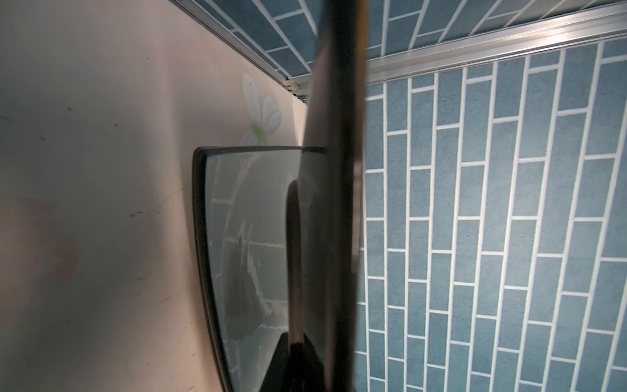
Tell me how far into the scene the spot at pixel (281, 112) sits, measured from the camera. 276 mm
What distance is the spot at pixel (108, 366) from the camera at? 95 mm
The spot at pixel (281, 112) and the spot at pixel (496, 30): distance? 337 mm
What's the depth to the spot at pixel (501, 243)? 397 mm
